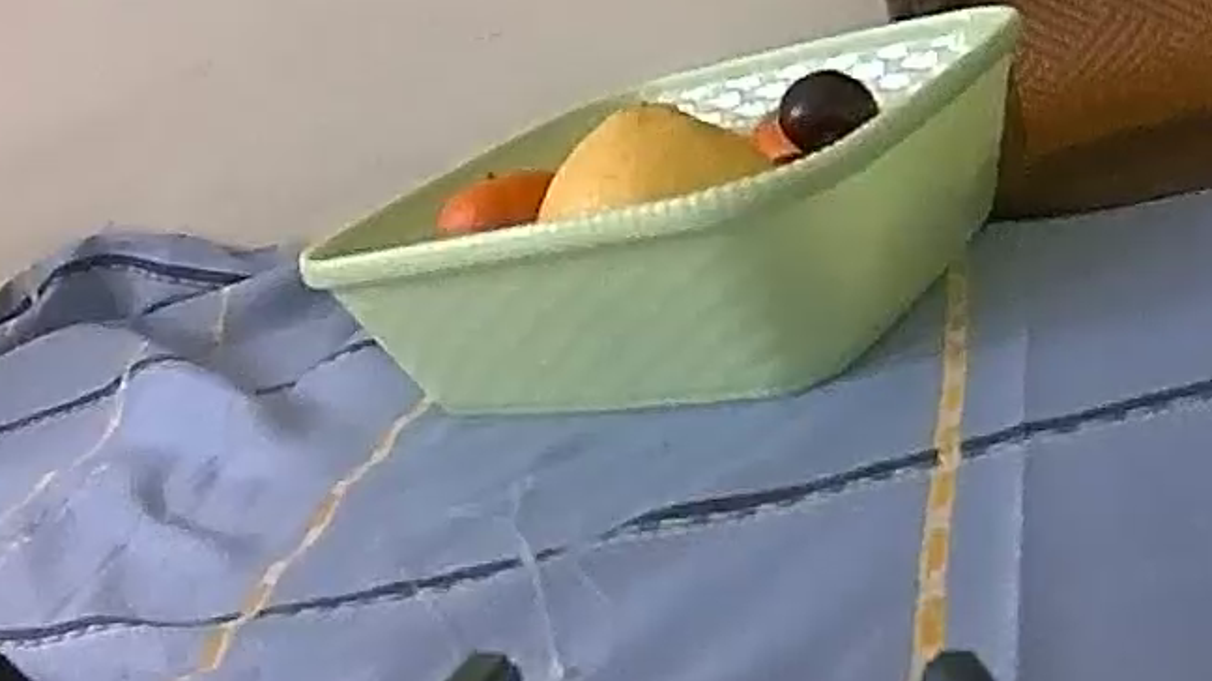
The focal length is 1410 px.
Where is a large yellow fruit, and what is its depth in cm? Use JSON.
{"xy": [648, 154], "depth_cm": 32.4}
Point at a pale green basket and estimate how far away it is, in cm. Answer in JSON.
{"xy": [741, 290], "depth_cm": 30.2}
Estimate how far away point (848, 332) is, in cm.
31.8
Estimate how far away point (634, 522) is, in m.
0.280
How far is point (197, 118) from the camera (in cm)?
55.5
